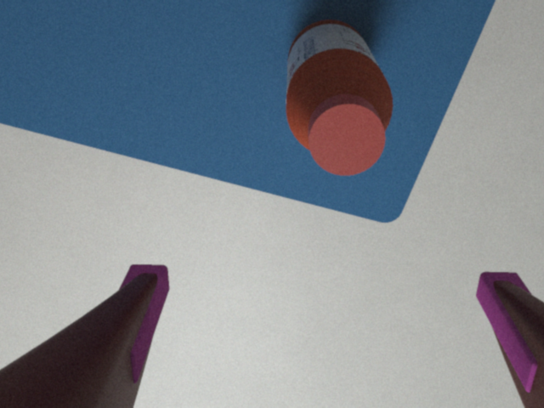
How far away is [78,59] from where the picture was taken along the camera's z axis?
336 mm

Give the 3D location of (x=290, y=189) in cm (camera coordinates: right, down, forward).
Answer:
(1.3, -1.0, 37.2)

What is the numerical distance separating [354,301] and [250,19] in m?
0.219

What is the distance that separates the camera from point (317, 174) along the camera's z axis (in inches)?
14.41

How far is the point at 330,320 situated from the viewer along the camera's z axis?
0.425 metres

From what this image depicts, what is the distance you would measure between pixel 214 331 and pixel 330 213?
13.9 cm

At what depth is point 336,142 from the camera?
0.214 m

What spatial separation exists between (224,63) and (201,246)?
0.135 metres

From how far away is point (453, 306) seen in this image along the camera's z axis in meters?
0.415

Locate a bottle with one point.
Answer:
(337, 98)

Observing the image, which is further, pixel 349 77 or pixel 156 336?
pixel 156 336

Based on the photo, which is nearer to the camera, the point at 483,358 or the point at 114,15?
the point at 114,15

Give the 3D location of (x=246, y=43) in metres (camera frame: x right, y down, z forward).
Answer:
(-0.015, -0.096, 0.328)

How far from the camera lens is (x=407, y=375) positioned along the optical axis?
449mm

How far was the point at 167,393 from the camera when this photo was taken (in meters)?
0.468

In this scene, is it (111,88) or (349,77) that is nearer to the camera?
(349,77)

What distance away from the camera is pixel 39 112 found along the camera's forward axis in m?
0.353

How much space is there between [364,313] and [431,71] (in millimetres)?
189
